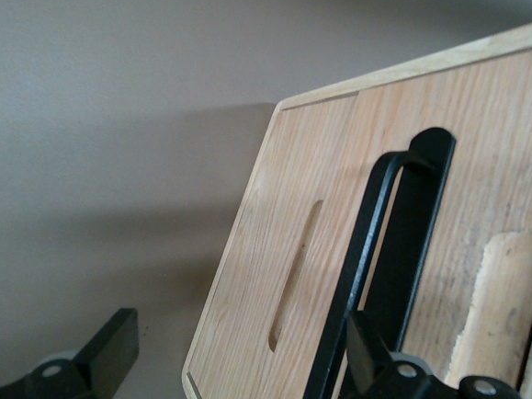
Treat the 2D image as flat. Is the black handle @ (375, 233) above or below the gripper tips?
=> above
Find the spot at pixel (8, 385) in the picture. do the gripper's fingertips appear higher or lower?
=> higher
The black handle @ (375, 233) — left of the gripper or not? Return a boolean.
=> false
